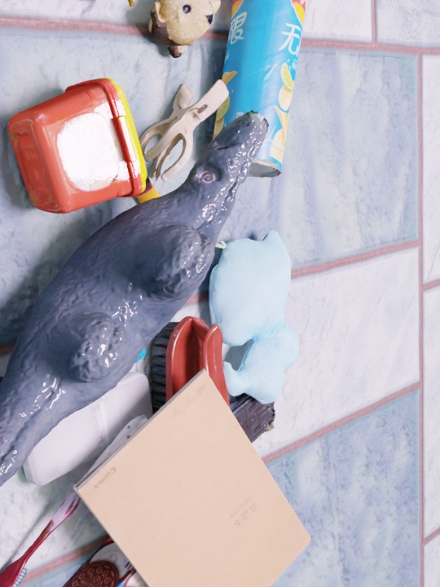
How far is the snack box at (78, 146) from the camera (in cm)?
56.6
